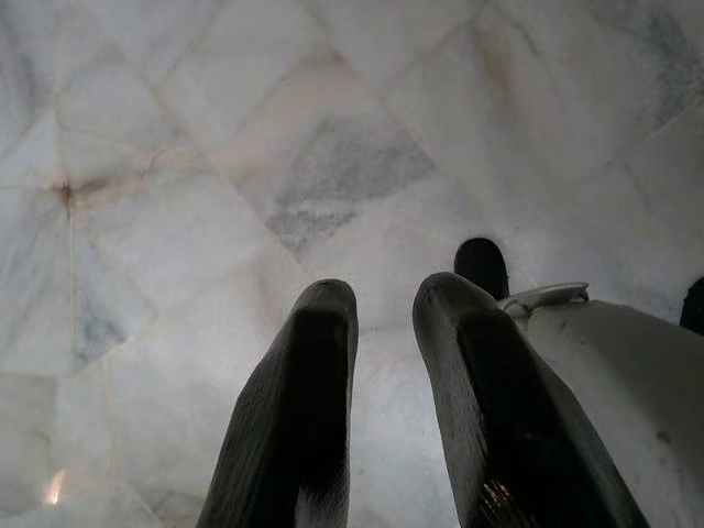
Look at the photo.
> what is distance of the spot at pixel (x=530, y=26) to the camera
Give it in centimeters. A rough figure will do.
about 63 cm
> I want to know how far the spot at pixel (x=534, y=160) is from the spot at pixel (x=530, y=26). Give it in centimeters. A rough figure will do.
about 19 cm
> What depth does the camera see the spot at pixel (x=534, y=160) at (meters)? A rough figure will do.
about 0.63 m
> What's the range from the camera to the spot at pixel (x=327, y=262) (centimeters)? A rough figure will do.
about 69 cm
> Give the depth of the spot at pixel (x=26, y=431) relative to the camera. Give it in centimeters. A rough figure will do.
about 79 cm
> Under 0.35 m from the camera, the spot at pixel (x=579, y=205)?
no
